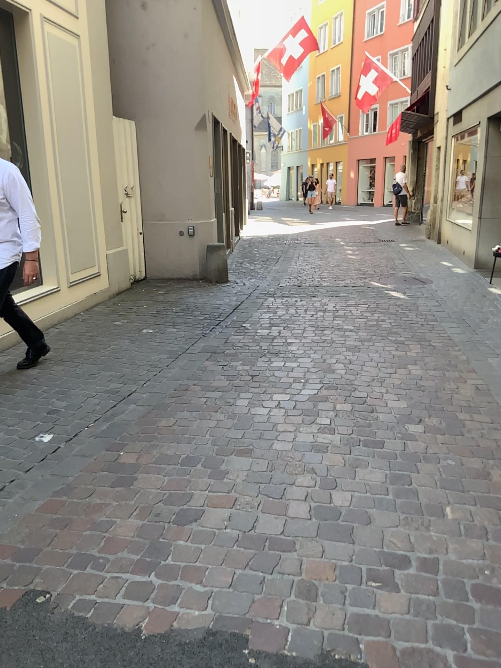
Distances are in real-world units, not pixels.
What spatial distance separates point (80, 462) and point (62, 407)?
0.81m

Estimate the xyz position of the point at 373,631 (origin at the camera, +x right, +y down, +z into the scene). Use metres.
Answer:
(0.37, 0.91, 1.69)

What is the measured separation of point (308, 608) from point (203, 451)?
120cm

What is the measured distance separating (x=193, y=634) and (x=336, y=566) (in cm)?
57

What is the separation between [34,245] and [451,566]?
3.06 meters

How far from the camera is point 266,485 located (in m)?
2.53

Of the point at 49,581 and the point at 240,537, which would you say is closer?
the point at 49,581

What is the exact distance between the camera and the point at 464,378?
3.90 metres

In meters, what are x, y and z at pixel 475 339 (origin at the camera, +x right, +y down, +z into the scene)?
(1.97, 0.06, 4.90)

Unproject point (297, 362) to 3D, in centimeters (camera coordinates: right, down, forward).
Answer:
(35, 24, 428)

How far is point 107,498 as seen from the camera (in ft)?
8.02

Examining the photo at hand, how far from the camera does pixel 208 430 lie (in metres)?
3.12

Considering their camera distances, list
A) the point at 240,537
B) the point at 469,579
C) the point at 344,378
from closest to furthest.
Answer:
the point at 469,579 → the point at 240,537 → the point at 344,378

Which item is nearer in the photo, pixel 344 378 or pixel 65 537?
pixel 65 537

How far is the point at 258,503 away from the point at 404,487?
2.18 feet

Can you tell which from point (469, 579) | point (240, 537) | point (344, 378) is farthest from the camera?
point (344, 378)

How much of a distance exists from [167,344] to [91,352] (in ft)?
2.09

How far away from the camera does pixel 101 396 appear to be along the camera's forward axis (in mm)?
3676

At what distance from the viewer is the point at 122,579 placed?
6.33 ft

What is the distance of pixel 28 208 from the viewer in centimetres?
362

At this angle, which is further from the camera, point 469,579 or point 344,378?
point 344,378

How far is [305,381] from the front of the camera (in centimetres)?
388

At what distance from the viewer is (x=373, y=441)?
2951 millimetres
